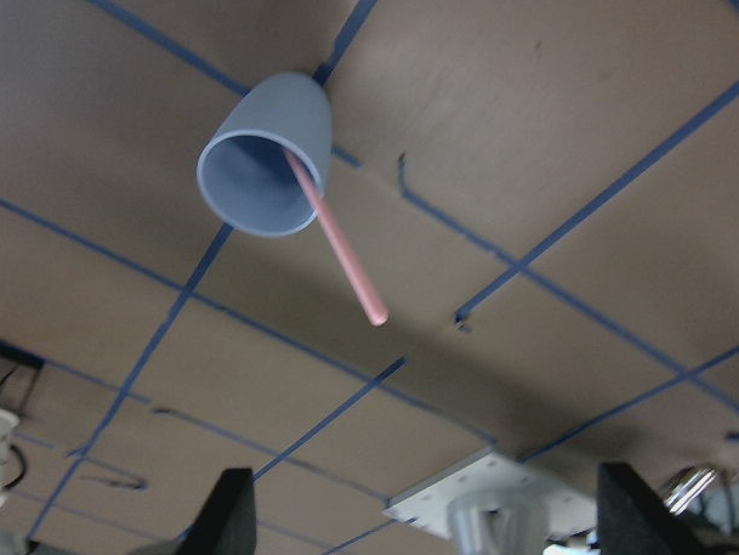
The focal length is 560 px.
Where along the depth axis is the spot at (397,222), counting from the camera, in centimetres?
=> approx. 49.3 centimetres
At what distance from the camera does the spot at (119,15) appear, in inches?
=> approx. 15.4 inches
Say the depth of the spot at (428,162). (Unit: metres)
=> approx. 0.447 metres
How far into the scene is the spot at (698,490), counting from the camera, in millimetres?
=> approx. 726 millimetres
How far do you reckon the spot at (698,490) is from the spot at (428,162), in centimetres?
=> approx. 59.9 centimetres
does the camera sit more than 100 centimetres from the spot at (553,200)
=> no
